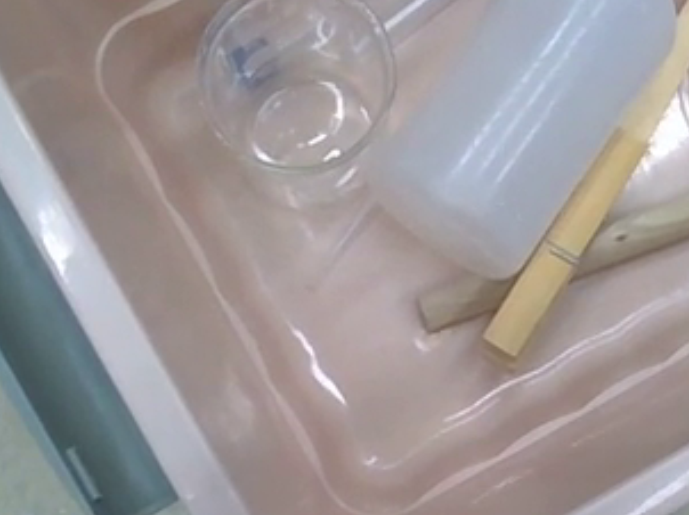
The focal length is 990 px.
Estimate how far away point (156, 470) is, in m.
0.23
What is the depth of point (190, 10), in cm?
31.8
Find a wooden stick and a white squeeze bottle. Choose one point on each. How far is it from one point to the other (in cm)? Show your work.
Wooden stick: pixel (555, 260), depth ≈ 32.3 cm
White squeeze bottle: pixel (480, 167), depth ≈ 30.1 cm
Offset in the image plane ≈ 3.7 cm
Depth offset = 32.3 - 30.1 = 2.2 cm
Straight-line distance = sqrt(offset in the image plane^2 + depth offset^2) = sqrt(3.7^2 + 2.2^2) = 4.3 cm
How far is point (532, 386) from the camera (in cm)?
35.1
